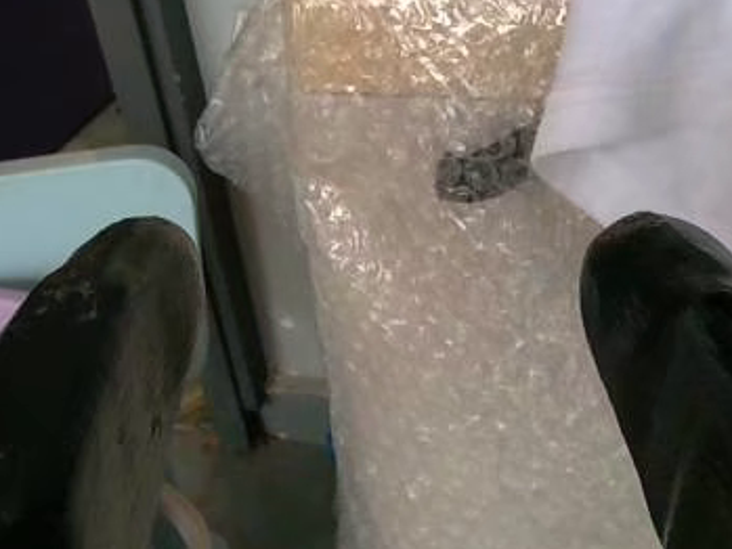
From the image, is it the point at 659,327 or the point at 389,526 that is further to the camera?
the point at 389,526

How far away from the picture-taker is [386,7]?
25.8 cm

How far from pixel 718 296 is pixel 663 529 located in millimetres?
25

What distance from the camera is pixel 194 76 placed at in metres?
0.893

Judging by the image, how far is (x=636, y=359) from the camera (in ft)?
0.301

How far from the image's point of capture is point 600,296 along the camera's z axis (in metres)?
0.102

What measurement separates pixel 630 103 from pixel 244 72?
13.5 cm

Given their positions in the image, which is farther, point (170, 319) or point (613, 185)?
point (613, 185)

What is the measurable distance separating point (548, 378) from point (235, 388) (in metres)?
0.845

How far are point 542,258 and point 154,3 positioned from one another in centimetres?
66.9

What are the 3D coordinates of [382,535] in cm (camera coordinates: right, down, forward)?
(0.6, 10.9, 36.8)

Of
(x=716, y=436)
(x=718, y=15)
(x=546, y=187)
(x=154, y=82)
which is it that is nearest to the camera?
(x=716, y=436)

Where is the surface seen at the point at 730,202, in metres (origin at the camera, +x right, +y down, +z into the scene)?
(0.100, -0.020, 0.238)

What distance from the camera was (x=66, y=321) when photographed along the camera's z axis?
7.5cm

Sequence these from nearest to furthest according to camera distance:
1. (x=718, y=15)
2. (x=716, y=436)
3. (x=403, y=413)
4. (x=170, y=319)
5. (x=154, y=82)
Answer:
(x=716, y=436)
(x=170, y=319)
(x=718, y=15)
(x=403, y=413)
(x=154, y=82)

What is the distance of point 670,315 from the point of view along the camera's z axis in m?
0.083

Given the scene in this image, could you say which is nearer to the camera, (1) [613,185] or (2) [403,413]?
(1) [613,185]

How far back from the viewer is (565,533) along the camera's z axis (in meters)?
0.319

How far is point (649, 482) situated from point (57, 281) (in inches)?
2.50

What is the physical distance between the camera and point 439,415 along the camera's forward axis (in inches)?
12.45

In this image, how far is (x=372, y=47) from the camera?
264mm

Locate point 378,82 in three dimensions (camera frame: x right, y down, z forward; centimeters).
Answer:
(0.4, -6.1, 26.8)

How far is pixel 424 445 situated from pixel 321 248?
8.4cm
